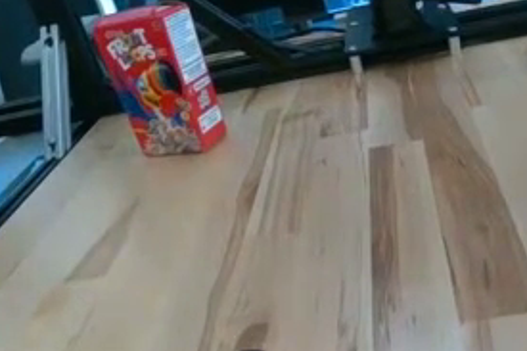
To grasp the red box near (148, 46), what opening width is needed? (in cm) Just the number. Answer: 8.3
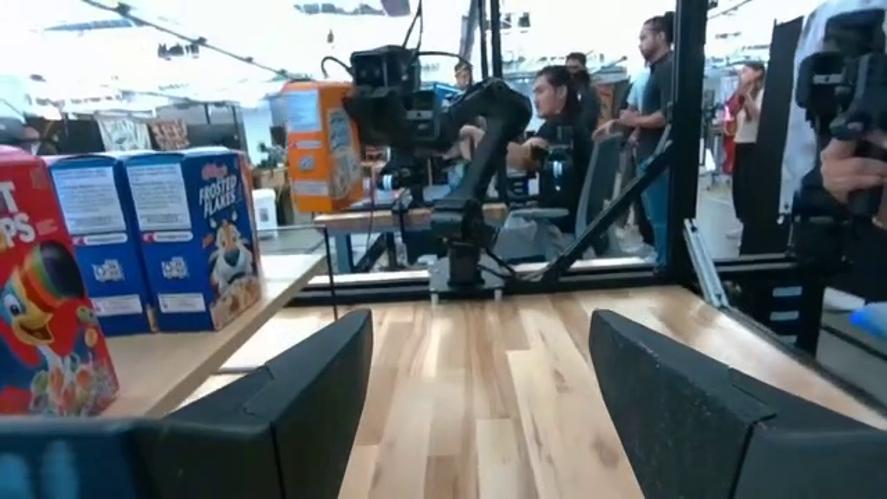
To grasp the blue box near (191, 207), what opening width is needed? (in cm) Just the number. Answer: 8.0
